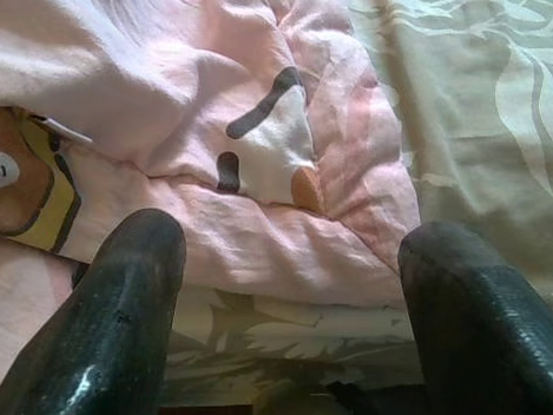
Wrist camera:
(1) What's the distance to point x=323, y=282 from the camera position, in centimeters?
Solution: 22
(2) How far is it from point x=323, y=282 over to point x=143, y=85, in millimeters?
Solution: 114
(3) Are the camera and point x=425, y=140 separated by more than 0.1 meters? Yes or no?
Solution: yes
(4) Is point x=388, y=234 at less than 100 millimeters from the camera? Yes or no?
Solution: no
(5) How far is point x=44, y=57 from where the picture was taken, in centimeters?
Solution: 16
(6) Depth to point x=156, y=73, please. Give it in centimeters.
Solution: 20
